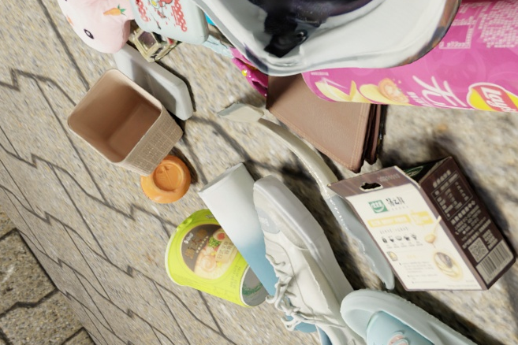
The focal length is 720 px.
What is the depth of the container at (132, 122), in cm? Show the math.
Edge pixels: (87, 92), (165, 156)
True span across the view ≈ 12.4 cm
Apparent span = sqrt((165 - 87)^2 + (156 - 92)^2) = 101 px
Distance from the camera = focal length * true span / apparent span = 720 * 12.4 / 101 = 88.4 cm
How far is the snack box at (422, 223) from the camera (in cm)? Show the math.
Edge pixels: (384, 167), (477, 290)
True span across the view ≈ 12.8 cm
Apparent span = sqrt((477 - 384)^2 + (290 - 167)^2) = 154 px
Distance from the camera = focal length * true span / apparent span = 720 * 12.8 / 154 = 59.8 cm
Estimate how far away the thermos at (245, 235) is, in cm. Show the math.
Edge pixels: (202, 188), (275, 292)
True span across the view ≈ 15.2 cm
Apparent span = sqrt((275 - 202)^2 + (292 - 188)^2) = 127 px
Distance from the camera = focal length * true span / apparent span = 720 * 15.2 / 127 = 86.2 cm
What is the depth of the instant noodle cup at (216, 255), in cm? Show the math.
Edge pixels: (190, 215), (256, 305)
True span across the view ≈ 14.8 cm
Apparent span = sqrt((256 - 190)^2 + (305 - 215)^2) = 112 px
Distance from the camera = focal length * true span / apparent span = 720 * 14.8 / 112 = 95.1 cm
